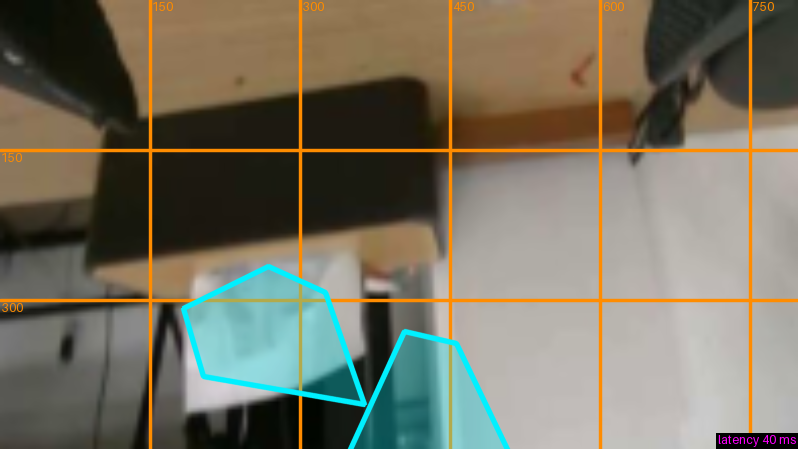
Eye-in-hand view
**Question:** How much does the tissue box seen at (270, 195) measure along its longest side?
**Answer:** approx. 0.238 m

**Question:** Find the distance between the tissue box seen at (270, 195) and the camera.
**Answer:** approx. 0.407 m

